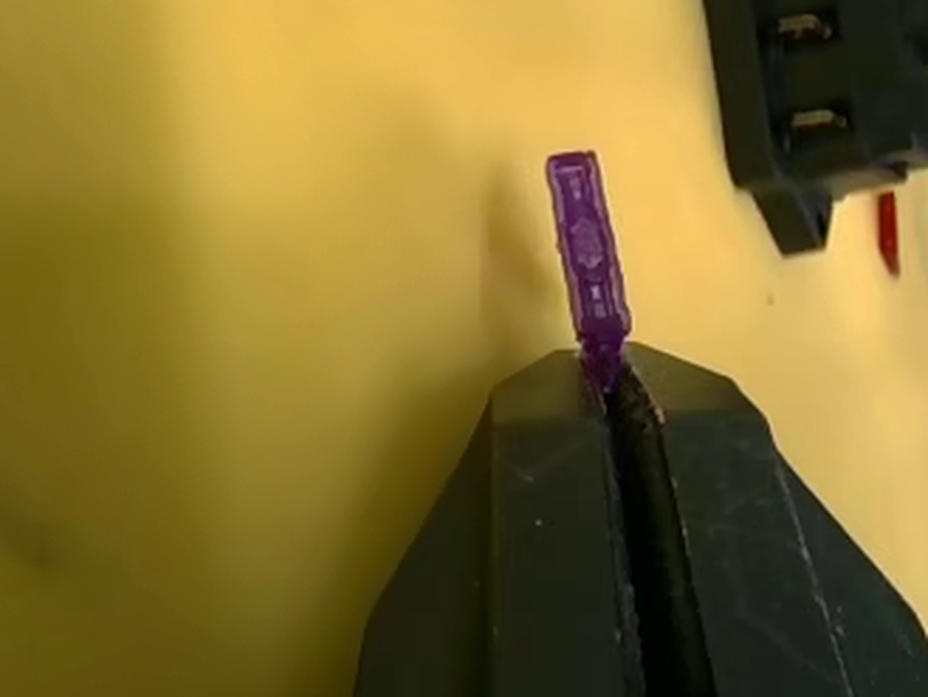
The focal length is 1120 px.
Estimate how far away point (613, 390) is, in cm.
8.9
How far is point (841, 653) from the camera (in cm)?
6.1
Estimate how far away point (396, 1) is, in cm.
9.8
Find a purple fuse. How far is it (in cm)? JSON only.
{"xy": [588, 244], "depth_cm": 9.3}
